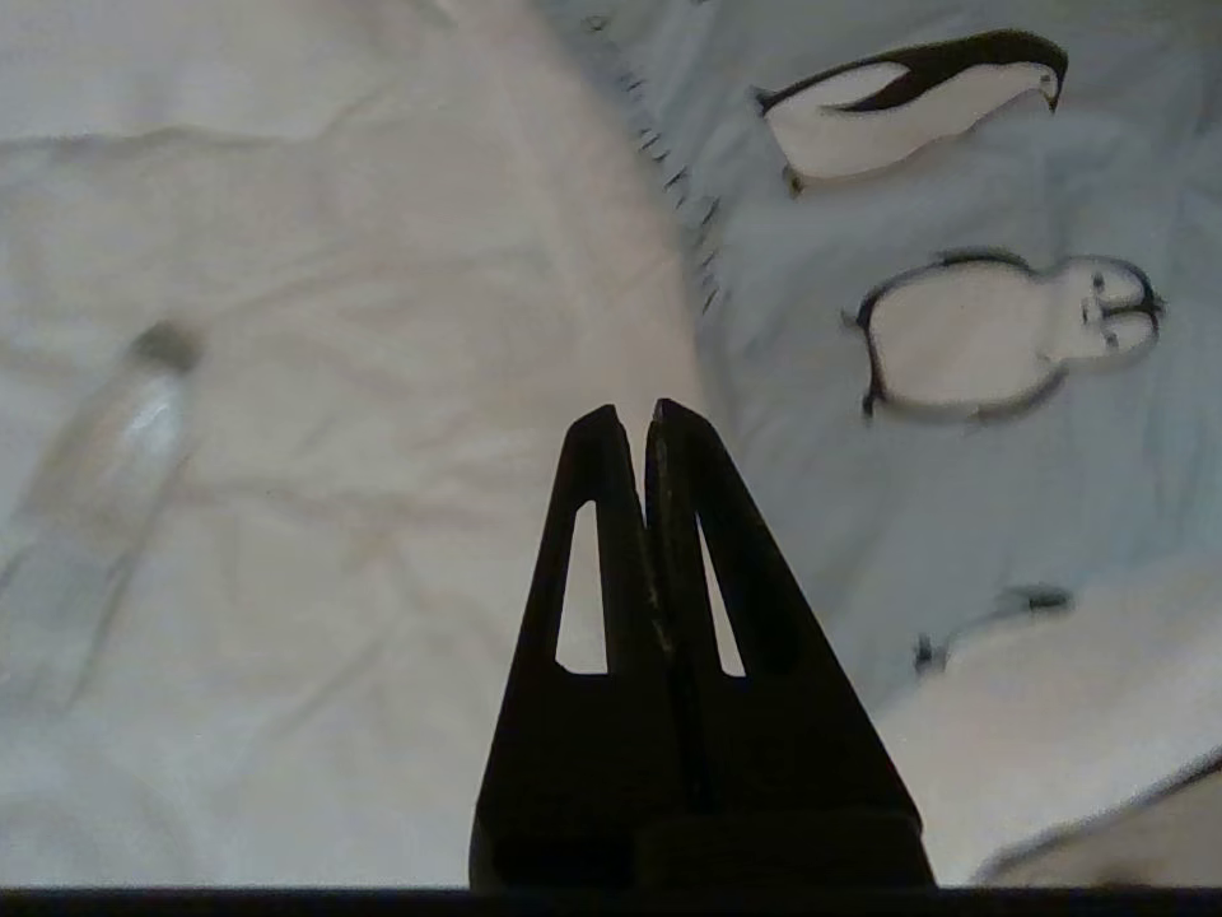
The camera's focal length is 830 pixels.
1. If the wrist turned the camera away from the penguin pillow at (979,326), would it be turning left or right?
left
2. If you faced the camera, which of your ears, left or right, would be nearer to the penguin pillow at (979,326)?
left
